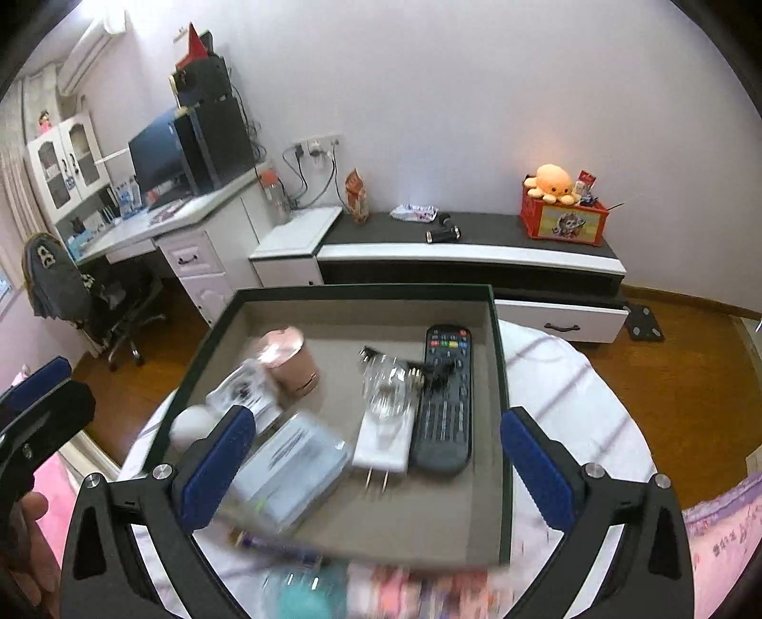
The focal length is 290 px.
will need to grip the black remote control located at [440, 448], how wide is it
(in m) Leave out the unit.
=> 0.042
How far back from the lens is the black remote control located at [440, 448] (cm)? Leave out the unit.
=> 20.0
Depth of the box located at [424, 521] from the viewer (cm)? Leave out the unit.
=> 17.7
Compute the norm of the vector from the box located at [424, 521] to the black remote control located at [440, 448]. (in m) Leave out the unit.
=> 0.058
